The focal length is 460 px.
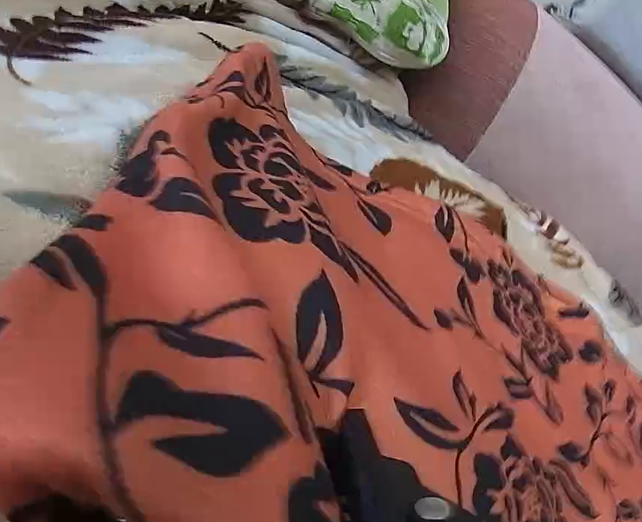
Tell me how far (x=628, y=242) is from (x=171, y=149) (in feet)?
1.85

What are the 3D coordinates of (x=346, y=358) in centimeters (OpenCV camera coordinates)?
(0.8, 2.8, 13.0)

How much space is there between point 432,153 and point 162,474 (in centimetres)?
38.6

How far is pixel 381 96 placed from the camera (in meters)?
0.40

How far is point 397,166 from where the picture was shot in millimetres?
327

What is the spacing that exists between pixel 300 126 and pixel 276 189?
0.482ft

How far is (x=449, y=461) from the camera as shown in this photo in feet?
0.44

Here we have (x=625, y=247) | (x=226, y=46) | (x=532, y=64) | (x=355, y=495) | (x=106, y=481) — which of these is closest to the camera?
(x=106, y=481)

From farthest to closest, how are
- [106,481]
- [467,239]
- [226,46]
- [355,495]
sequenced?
[226,46] > [467,239] > [355,495] > [106,481]

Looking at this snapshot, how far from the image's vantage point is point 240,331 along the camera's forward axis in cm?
9.2

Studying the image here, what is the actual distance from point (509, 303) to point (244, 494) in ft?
0.68

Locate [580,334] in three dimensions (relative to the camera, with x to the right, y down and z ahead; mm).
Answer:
(172, 44, 266)

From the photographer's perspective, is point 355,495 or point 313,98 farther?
point 313,98

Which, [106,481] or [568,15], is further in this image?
[568,15]

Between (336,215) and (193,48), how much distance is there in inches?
6.74

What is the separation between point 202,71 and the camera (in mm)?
268

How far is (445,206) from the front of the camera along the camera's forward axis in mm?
260

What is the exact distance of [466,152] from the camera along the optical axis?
1.556 feet

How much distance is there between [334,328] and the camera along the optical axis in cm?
13.2

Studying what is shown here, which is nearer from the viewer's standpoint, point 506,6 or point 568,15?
point 506,6

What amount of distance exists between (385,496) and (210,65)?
0.899 ft

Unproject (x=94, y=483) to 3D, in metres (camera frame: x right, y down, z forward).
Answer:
(-0.036, 0.035, 0.061)

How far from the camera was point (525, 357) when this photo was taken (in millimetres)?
217
